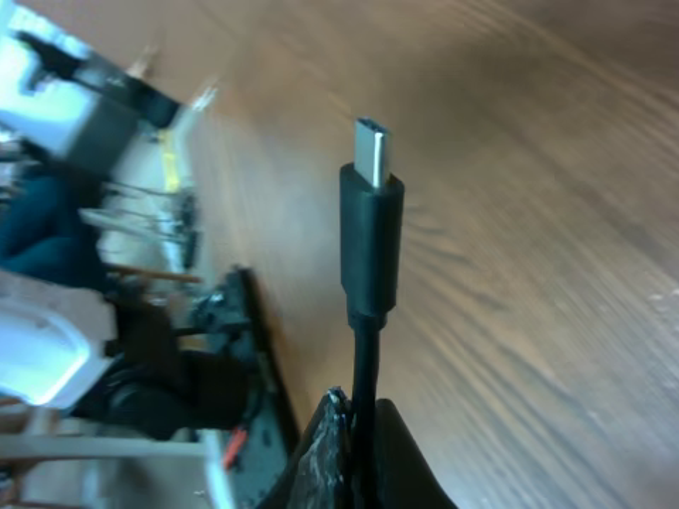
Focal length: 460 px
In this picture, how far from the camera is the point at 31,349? 27.3 cm.
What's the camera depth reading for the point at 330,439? 7.4 cm.
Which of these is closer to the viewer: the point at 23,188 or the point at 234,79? The point at 234,79.
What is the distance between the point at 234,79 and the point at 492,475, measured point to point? 69.1 cm.
